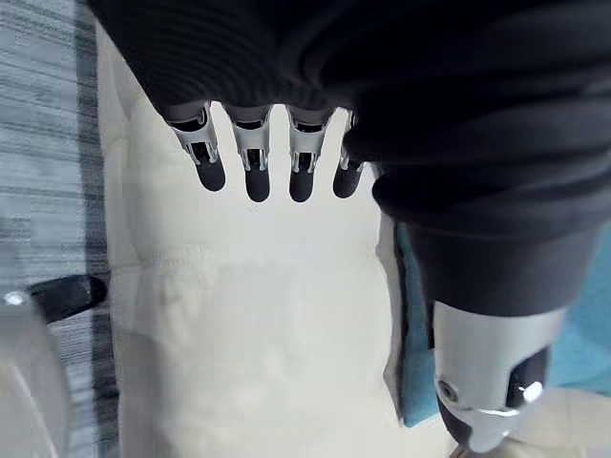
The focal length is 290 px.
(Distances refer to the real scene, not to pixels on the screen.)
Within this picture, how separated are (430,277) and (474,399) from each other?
0.03 metres

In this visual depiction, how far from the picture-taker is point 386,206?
69 millimetres

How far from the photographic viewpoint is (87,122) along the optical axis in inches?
21.67

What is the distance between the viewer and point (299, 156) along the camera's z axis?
0.505 feet

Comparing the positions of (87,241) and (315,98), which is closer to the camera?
(315,98)

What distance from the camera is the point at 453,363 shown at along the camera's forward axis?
0.07 metres

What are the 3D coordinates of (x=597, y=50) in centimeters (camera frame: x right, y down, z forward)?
(4.2, -2.8, 4.2)

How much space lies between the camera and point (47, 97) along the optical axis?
1.694 feet

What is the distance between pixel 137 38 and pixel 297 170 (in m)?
0.11

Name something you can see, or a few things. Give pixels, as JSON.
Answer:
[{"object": "blue cushion", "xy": [420, 334]}]

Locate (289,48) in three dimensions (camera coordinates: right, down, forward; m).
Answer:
(-0.005, -0.040, 0.061)

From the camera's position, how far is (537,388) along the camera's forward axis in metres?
0.07

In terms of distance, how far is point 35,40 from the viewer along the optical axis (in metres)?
0.51

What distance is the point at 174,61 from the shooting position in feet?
0.22

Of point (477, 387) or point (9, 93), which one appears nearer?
point (477, 387)

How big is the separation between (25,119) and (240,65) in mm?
662

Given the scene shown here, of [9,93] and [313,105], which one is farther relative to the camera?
[9,93]

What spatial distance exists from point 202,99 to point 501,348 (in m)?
0.10
